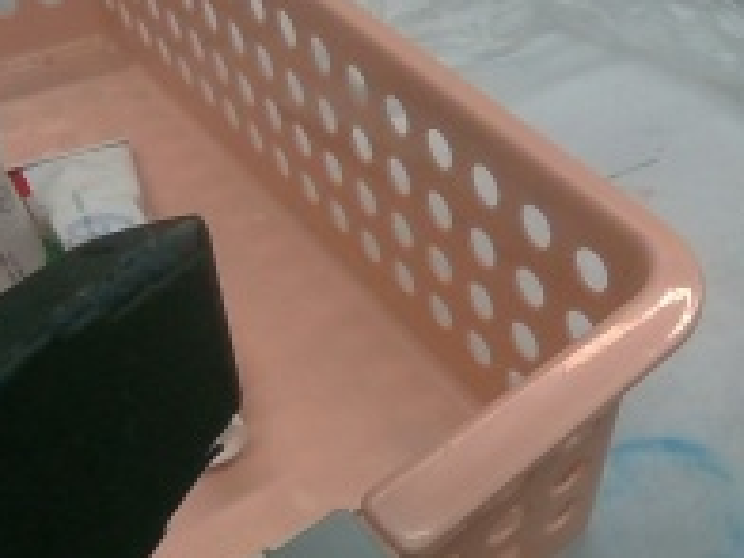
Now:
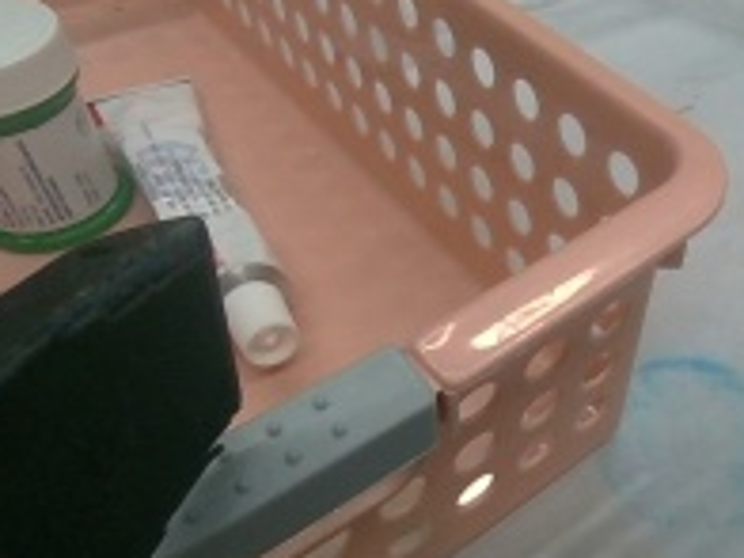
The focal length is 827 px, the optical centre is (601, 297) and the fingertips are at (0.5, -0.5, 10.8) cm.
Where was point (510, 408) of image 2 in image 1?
[475, 533]
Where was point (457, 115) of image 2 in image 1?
[413, 194]
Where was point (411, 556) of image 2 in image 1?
out of view
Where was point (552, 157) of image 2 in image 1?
[515, 246]
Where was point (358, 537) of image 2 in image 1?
out of view
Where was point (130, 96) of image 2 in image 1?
[61, 161]
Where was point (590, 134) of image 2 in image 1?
[555, 227]
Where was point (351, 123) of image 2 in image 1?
[300, 190]
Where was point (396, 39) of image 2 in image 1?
[346, 112]
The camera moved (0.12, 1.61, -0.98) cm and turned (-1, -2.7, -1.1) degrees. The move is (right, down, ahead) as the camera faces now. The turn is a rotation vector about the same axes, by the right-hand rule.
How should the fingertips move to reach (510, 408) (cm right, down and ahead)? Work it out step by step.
In image 1: (475, 533)
Lens distortion: small
With the camera's turn undone = (475, 533) rotated by (1, 2.7, 1.1) degrees = (511, 514)
Parallax in y = 514 - 408 = 106 px
Pixels from centre = 514 - 297 = 217 px
Depth = (focal length * move down - pixels from centre * move ahead) / parallax = (827 * 1.61 - 217 * (-0.98)) / 106 = (1331.47 - (-212.66)) / 106 = 1544.13 / 106 = 14.6 cm
Right of the camera = (x - centre x) * depth / focal length = (510 - 601) * 14.6 / 827 = -1.6 cm
Down from the camera = (y - centre y) * depth / focal length = (408 - 297) * 14.6 / 827 = 2.0 cm
Offset = (right, down, depth) - fingertips = (-1.6, 2.0, 14.6) - (0.5, -0.5, 10.8) = (-2.1, 2.5, 3.8) cm
Between the fingers? no
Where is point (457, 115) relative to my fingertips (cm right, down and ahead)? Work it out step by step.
In image 1: (413, 194)
Lens distortion: small
With the camera's turn undone = (413, 194) rotated by (1, 2.7, 1.1) degrees = (455, 177)
Parallax in y = 177 - 115 = 62 px
Pixels from centre = 177 - 297 = -120 px
Depth = (focal length * move down - pixels from centre * move ahead) / parallax = (827 * 1.61 - (-120) * (-0.98)) / 62 = (1331.47 - 117.6) / 62 = 1213.87 / 62 = 19.6 cm
Right of the camera = (x - centre x) * depth / focal length = (457 - 601) * 19.6 / 827 = -3.4 cm
Down from the camera = (y - centre y) * depth / focal length = (115 - 297) * 19.6 / 827 = -4.3 cm
Offset = (right, down, depth) - fingertips = (-3.4, -4.3, 19.6) - (0.5, -0.5, 10.8) = (-3.9, -3.8, 8.8) cm
Between the fingers? no
